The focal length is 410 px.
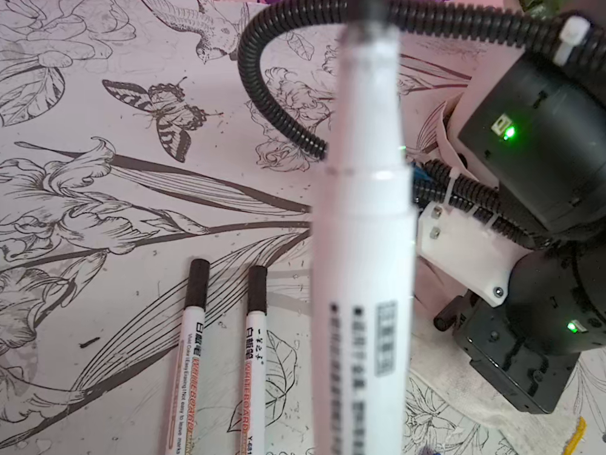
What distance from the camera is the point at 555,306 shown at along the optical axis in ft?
0.605

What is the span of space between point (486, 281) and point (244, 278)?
169mm

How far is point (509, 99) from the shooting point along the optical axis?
0.143 metres

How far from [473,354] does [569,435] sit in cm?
16.4

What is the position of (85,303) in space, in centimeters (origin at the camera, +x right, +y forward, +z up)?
(-13.3, 27.2, -4.6)

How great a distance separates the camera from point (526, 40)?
12.5 centimetres

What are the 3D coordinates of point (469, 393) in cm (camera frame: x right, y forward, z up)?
(12.8, 28.9, -11.9)

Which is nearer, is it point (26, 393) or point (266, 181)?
point (26, 393)

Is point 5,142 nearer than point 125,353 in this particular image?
No

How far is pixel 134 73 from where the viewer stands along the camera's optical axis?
38.7 centimetres

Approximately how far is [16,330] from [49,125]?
15.1cm

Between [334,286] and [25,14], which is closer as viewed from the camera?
[334,286]

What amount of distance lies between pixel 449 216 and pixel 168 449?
7.72 inches

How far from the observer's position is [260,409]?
0.804 ft

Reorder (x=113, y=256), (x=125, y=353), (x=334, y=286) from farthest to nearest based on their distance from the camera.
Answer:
(x=113, y=256), (x=125, y=353), (x=334, y=286)

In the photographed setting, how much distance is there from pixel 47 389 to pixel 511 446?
0.305 metres

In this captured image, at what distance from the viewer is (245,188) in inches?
13.69

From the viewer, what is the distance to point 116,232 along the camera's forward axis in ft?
0.993

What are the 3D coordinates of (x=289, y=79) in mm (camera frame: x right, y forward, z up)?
(-11, 435, 138)

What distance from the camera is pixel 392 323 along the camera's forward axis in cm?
4.9

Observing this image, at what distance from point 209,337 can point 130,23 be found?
0.975 ft

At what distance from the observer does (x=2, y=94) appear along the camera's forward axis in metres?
0.343

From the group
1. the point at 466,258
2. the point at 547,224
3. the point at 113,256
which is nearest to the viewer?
the point at 547,224
